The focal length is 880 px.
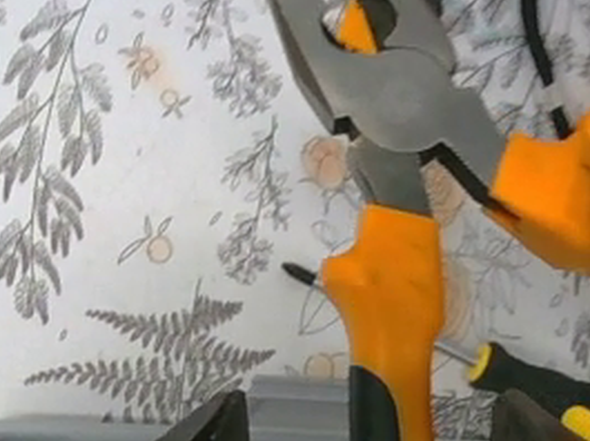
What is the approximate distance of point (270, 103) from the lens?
31.1cm

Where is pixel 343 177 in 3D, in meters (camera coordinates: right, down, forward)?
(0.018, -0.015, 0.310)

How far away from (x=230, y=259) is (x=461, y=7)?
0.13 meters

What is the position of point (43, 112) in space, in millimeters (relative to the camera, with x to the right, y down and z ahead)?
(-81, -34, 295)

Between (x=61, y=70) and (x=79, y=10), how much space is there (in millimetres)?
22

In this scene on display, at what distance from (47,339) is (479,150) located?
17.7 centimetres

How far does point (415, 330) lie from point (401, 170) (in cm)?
2.7

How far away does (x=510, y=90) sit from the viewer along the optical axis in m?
0.33

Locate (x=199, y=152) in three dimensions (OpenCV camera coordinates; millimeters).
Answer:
(-32, -22, 302)

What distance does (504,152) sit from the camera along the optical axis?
15.0cm

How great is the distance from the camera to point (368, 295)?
143mm

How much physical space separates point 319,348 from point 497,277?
0.235ft

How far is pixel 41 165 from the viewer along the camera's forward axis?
0.956 feet

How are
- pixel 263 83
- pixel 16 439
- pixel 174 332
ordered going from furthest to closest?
pixel 263 83 → pixel 174 332 → pixel 16 439

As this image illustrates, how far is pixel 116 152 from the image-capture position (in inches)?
11.70

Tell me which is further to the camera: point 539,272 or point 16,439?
point 539,272

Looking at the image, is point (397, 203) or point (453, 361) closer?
point (397, 203)

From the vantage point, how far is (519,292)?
31.4cm

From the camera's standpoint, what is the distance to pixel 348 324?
14.5 cm

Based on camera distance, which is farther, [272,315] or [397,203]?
[272,315]

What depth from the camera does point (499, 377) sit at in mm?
290

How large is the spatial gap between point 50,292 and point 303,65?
0.16m

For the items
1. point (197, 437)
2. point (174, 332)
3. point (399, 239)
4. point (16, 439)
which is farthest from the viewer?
point (174, 332)
